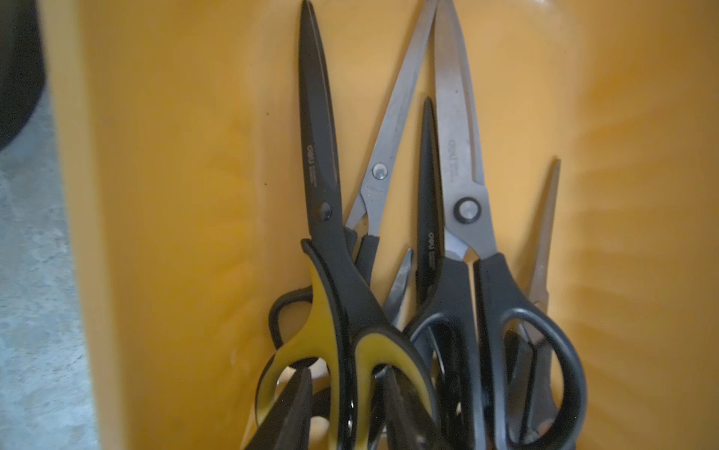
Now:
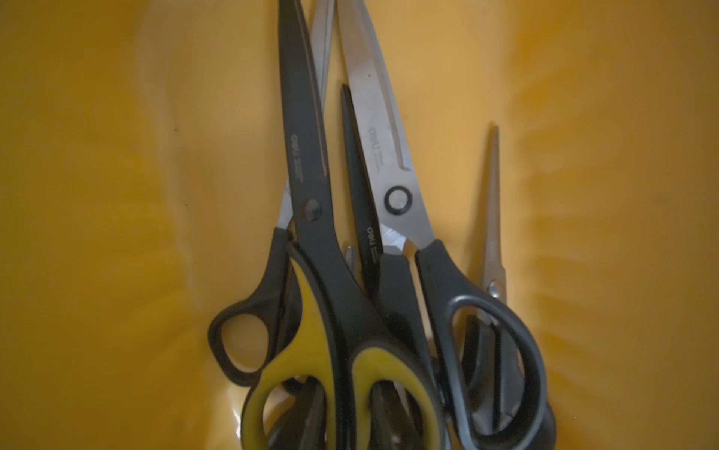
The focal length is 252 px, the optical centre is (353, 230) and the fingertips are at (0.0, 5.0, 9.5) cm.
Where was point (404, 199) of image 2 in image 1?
[475, 210]
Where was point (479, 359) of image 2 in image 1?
[515, 373]
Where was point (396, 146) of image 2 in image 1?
[471, 160]
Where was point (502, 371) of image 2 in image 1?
[534, 388]
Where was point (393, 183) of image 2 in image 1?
[464, 194]
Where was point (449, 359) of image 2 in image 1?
[496, 365]
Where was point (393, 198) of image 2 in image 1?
[463, 207]
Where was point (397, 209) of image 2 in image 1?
[465, 218]
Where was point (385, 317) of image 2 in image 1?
[440, 317]
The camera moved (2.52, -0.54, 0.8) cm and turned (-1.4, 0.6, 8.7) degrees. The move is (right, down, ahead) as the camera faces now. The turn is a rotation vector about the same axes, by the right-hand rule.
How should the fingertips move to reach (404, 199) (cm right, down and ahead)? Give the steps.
In image 1: (475, 210)
Lens distortion: small
With the camera's turn undone = (475, 210) rotated by (1.4, -0.6, -8.7) degrees = (467, 186)
Disparity in x = 467 − 404 = 63 px
Pixels from centre = 467 − 353 = 114 px
Depth = (focal length × move right − pixels from centre × move ahead) / disparity = (252 × 2.52 − 114 × 0.8) / 63 = (635.04 − 91.2) / 63 = 543.84 / 63 = 8.6 cm
Right of the camera = (x − centre x) × depth / focal length = (404 − 353) × 8.6 / 252 = 1.7 cm
Down from the camera = (y − centre y) × depth / focal length = (199 − 230) × 8.6 / 252 = -1.1 cm
Offset = (right, down, depth) − fingertips = (1.7, -1.1, 8.6) − (0.0, 5.0, 9.5) = (1.7, -6.1, -0.9) cm
If I closed now, would that point be between the fingertips? no
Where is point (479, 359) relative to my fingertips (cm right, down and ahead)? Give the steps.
In image 1: (515, 373)
Lens distortion: small
With the camera's turn undone = (515, 373) rotated by (1.4, -0.6, -8.7) degrees = (528, 339)
Disparity in x = 528 − 479 = 49 px
Pixels from centre = 528 − 353 = 175 px
Depth = (focal length × move right − pixels from centre × move ahead) / disparity = (252 × 2.52 − 175 × 0.8) / 49 = (635.04 − 140) / 49 = 495.04 / 49 = 10.1 cm
Right of the camera ≈ 5.1 cm
Down from the camera ≈ 4.9 cm
Offset = (right, down, depth) − fingertips = (5.1, 4.9, 10.1) − (0.0, 5.0, 9.5) = (5.1, -0.1, 0.6) cm
If I closed now, would that point be between the fingertips? no
